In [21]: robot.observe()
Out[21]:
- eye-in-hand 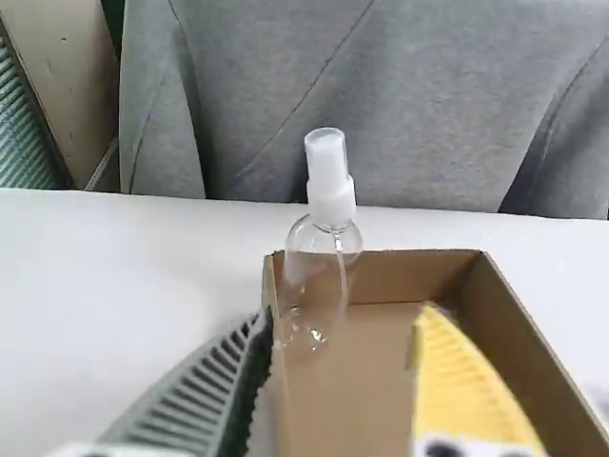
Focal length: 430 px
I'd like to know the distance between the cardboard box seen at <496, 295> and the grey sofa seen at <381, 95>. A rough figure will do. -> 178 mm
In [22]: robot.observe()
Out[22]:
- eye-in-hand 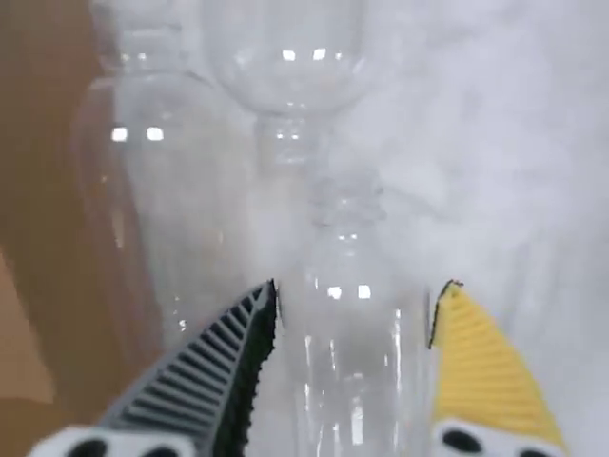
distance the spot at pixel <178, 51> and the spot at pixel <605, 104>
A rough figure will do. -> 136 mm
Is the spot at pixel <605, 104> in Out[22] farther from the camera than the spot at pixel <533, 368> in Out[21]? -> no
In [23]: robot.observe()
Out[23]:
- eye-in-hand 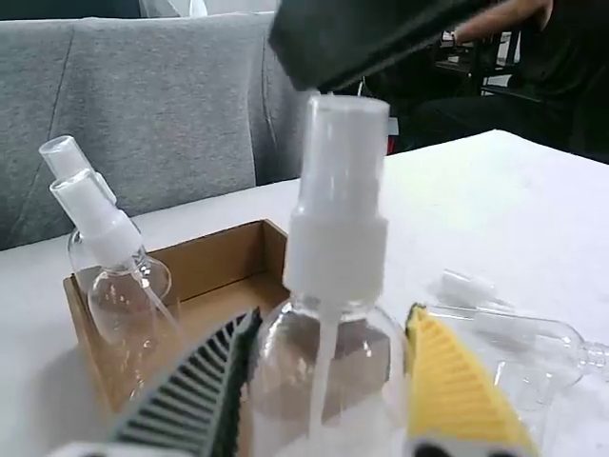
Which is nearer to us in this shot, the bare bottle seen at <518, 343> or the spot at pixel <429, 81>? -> the bare bottle seen at <518, 343>
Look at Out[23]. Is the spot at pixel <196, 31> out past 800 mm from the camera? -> no
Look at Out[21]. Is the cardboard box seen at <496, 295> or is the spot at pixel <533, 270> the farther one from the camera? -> the spot at pixel <533, 270>
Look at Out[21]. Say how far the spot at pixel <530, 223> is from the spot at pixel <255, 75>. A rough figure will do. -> 292 mm
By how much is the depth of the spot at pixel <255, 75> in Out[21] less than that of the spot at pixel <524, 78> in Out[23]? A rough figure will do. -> 1236 mm
